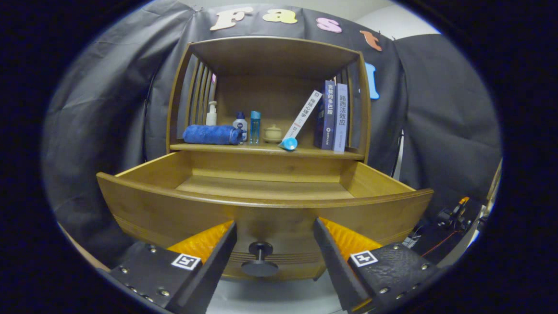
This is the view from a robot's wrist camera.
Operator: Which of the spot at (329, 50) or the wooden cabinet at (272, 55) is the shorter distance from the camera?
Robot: spot at (329, 50)
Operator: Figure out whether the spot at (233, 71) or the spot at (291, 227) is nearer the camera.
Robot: spot at (291, 227)
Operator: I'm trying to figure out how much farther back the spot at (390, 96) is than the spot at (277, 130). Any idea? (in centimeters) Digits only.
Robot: 16.9
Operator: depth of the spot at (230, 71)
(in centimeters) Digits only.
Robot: 58.7
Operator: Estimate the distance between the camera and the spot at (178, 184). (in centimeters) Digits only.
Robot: 36.8
